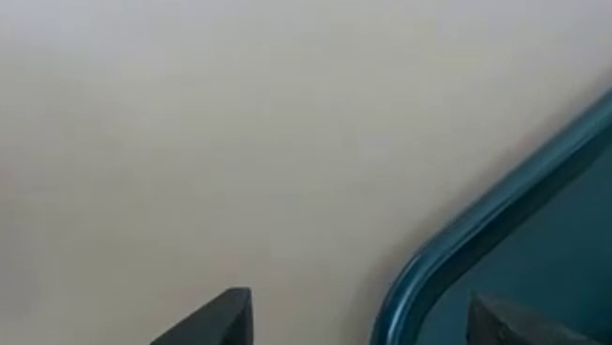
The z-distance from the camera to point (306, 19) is 26 centimeters.
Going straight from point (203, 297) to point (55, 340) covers 6 centimeters.
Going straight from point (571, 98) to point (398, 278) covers 11 centimeters.
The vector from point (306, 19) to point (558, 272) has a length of 15 centimeters.
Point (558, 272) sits 25 centimeters from the camera.
